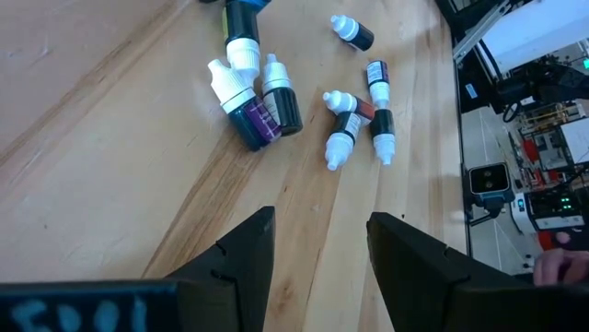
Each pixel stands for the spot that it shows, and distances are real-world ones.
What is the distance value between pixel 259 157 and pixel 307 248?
1.87 inches

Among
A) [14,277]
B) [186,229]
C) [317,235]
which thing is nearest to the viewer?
[14,277]

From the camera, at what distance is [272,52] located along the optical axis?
0.15 m

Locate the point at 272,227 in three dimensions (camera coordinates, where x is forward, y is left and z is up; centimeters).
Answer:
(9.4, 0.8, -1.9)

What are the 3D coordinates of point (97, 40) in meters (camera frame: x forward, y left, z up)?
(0.097, 0.066, 0.042)

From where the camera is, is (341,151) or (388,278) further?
(341,151)

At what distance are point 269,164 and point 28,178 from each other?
81 mm

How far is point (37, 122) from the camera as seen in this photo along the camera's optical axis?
80 millimetres

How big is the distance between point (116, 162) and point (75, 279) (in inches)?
1.34

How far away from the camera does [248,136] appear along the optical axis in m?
0.12

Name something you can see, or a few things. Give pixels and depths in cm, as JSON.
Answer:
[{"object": "loose bottles", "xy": [259, 103], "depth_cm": 11.9}]

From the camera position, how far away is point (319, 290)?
13.7 centimetres

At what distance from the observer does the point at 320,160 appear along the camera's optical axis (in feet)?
0.53

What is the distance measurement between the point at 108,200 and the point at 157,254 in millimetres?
22

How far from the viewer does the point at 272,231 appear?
9.5 centimetres

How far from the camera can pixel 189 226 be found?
0.337ft

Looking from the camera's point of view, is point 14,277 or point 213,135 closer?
point 14,277

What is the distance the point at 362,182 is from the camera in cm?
18.1
